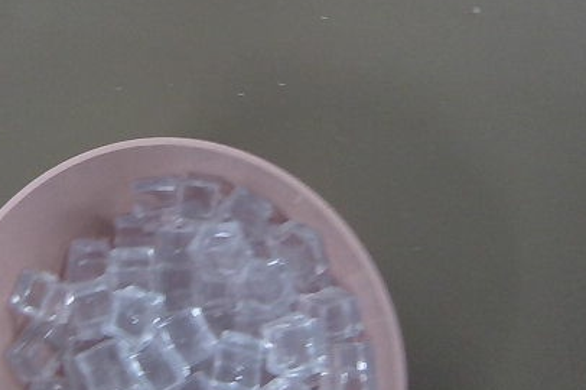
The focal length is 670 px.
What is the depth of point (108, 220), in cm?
34.6
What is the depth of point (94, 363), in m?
0.319
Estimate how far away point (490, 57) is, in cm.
40.2
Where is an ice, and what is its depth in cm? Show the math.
Pixel: (348, 377)
Edge pixels: (324, 370), (374, 370)
Span in the image = 374 − 324 = 50 px
Real span ≈ 2.3 cm
Depth = focal length × real span / span in the image = 670 × 2.3 / 50 = 30.8 cm
